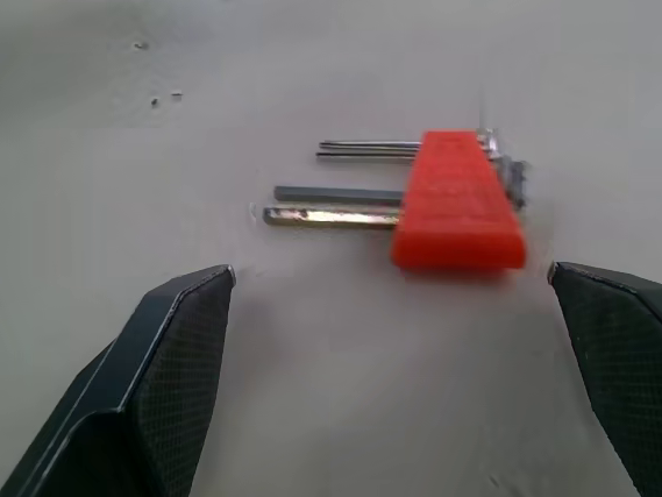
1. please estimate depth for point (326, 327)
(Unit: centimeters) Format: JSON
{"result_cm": 10.3}
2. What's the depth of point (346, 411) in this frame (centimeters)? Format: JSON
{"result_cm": 9.1}
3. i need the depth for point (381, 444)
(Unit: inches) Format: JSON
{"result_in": 3.4}
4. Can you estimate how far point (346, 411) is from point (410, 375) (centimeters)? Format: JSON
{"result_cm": 1.5}
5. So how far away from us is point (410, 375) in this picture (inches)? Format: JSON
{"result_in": 3.8}
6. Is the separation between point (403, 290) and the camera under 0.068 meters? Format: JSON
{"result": false}
